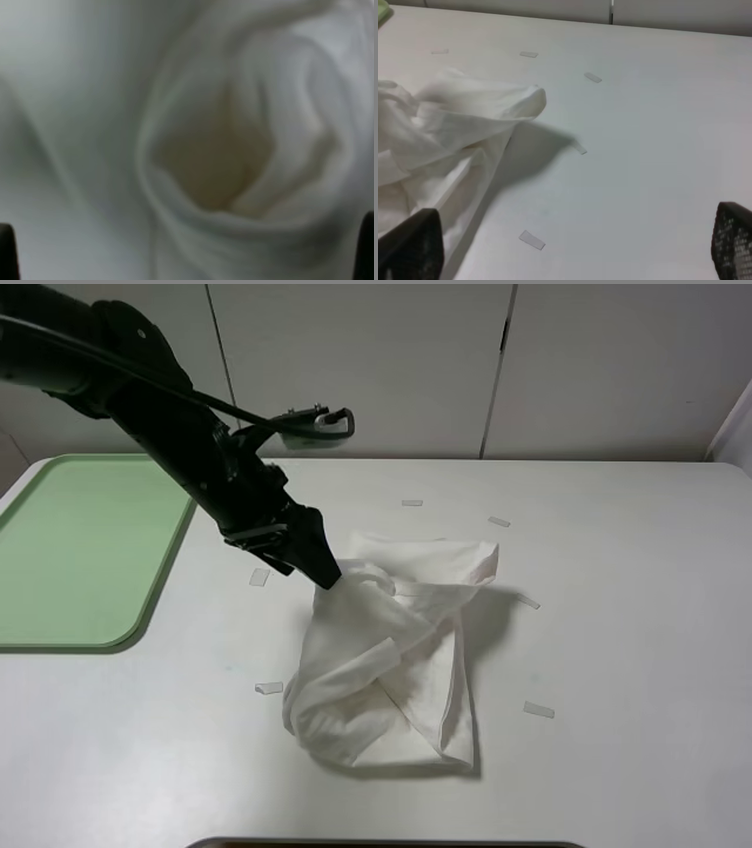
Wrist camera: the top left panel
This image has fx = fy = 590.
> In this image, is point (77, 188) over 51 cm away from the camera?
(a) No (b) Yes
a
